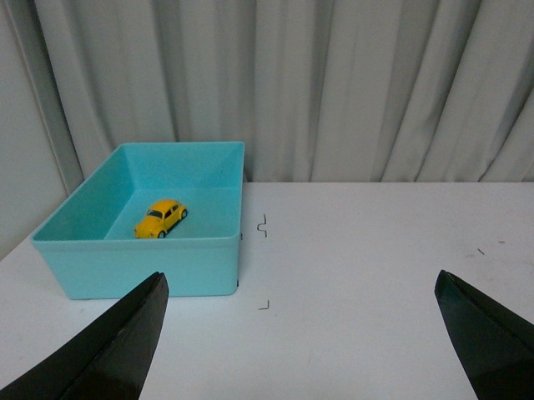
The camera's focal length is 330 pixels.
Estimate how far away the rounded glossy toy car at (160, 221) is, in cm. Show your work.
True size ≈ 4.6 cm
Opposite edges: (148, 208), (169, 230)
Apparent size = √((169 − 148)² + (230 − 208)²) = 30 px
Distance = focal length × true size / apparent size = 330 × 4.6 / 30 = 50.6 cm
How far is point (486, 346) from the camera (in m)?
0.080
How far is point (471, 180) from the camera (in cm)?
68.4
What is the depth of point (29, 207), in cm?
54.4
